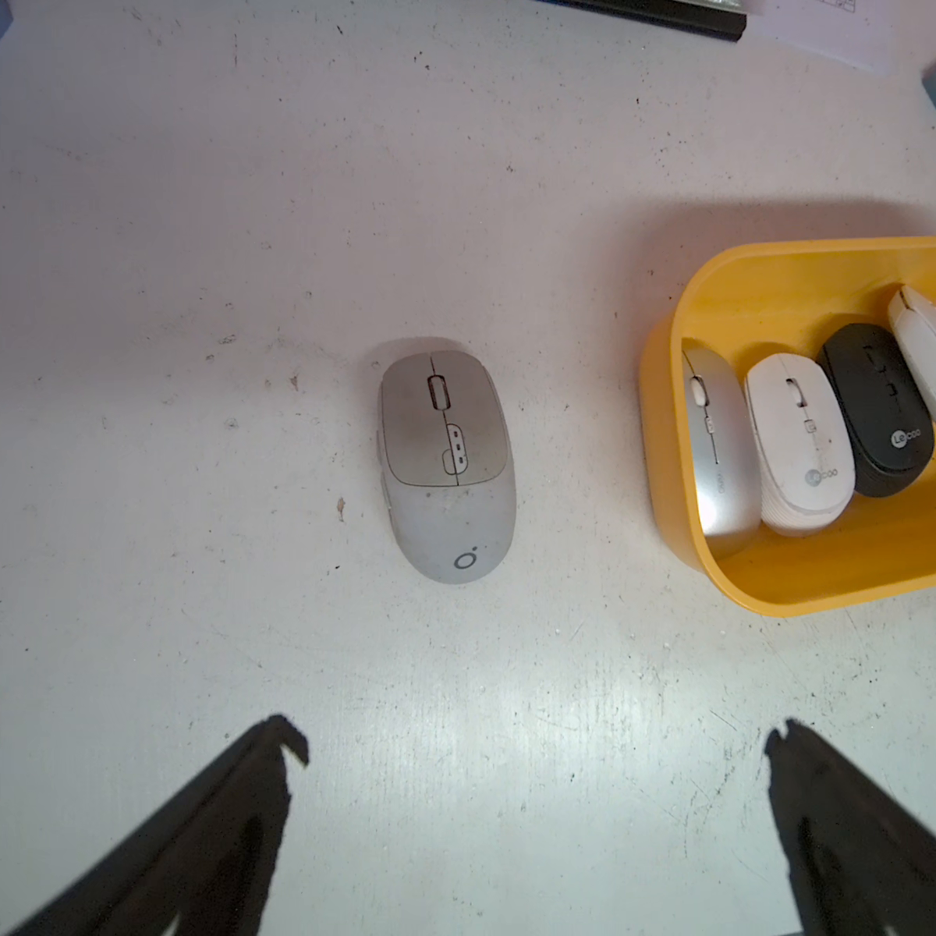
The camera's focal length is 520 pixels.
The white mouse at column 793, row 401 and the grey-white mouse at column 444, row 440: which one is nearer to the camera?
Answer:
the grey-white mouse
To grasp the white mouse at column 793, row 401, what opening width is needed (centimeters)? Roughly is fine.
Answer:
5 centimeters
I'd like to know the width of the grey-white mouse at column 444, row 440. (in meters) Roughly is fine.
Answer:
0.06 meters
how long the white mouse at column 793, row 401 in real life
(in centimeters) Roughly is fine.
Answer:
10 centimeters
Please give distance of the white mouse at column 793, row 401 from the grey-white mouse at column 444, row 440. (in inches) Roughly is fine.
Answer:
8 inches
